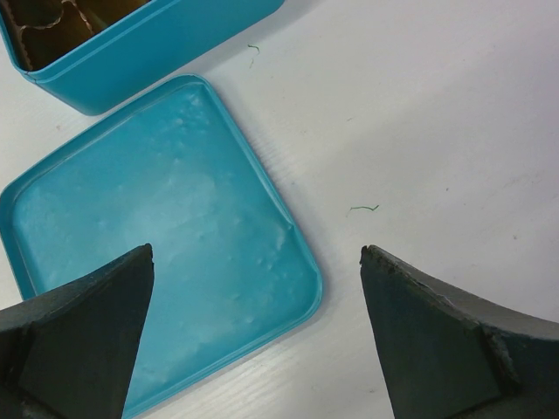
### Not the pixel distance, the real one: how far is point column 240, row 372 from point column 50, row 193? In centimetres, please.
18.7 cm

### Tell me if point column 155, row 69 is beyond 30 cm from the camera. Reply YES or NO.
NO

### What's the distance from my viewpoint to point column 121, row 176? In centimetres, please.
26.1 cm

### What's the depth to point column 112, row 115? In centimetres, please.
26.3 cm

### Between point column 50, row 193 and point column 240, row 372, which is further from where the shot was taken?
Point column 50, row 193

### Tell me how far into the scene point column 527, row 79 sits, measured from the camera. In centimetres, please.
23.3 cm

